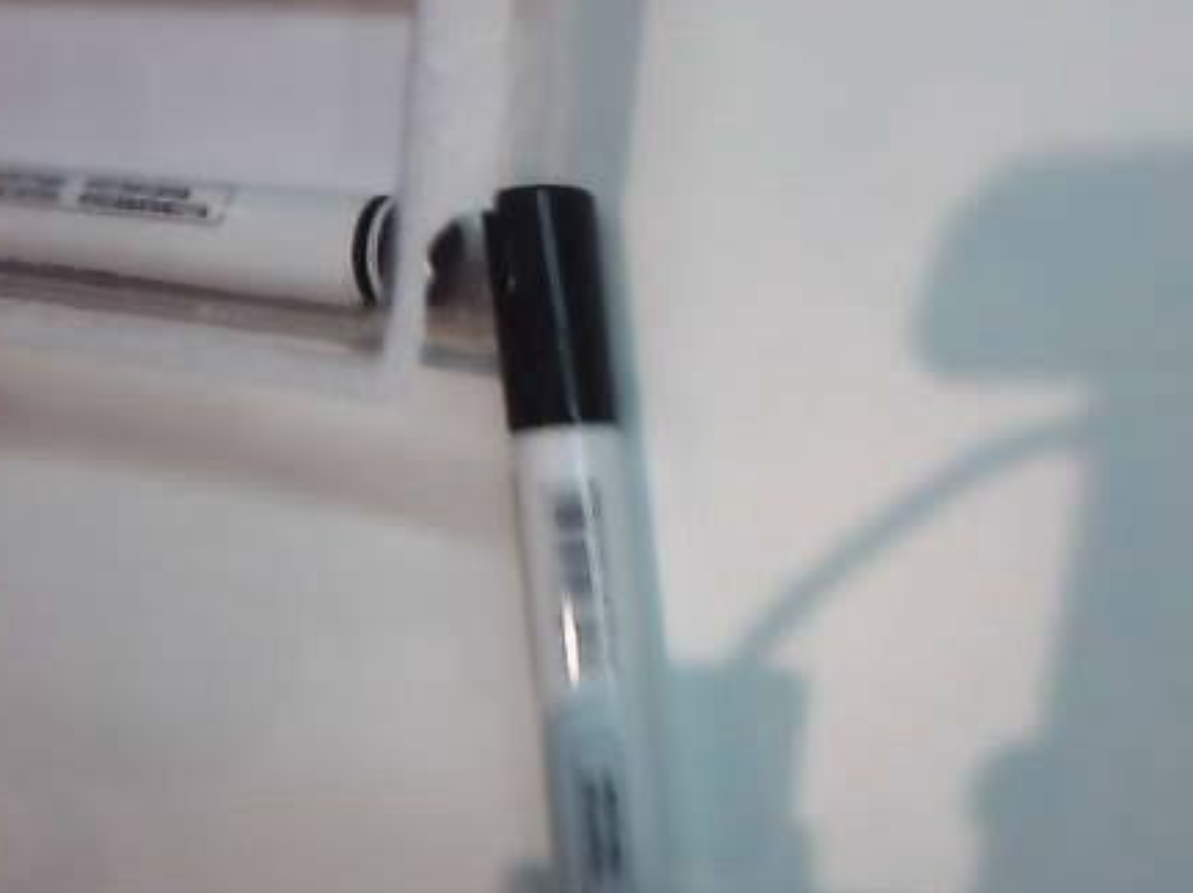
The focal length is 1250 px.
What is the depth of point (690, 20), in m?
0.17
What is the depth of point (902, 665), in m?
0.17
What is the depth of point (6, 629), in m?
0.21
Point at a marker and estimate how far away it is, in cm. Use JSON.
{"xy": [312, 246], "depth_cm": 17.1}
